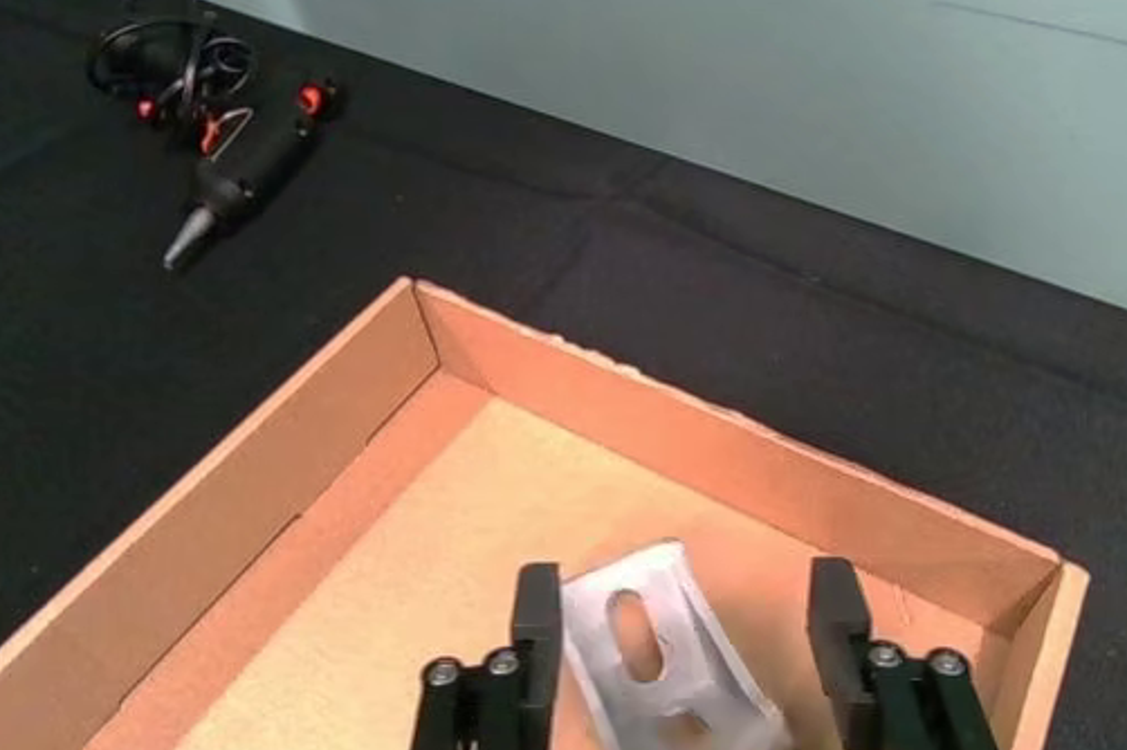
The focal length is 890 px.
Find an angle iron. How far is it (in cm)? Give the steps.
Position in the image: (663, 674)
Edge pixels: (588, 713), (731, 641)
Span in the image = sqrt((731 - 588)**2 + (713 - 641)**2) = 160 px
True span ~ 3.6 cm
Depth = focal length * true span / span in the image = 890 * 3.6 / 160 = 20.0 cm
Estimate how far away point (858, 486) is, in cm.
22.0
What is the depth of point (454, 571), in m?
0.25
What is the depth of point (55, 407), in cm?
30.1
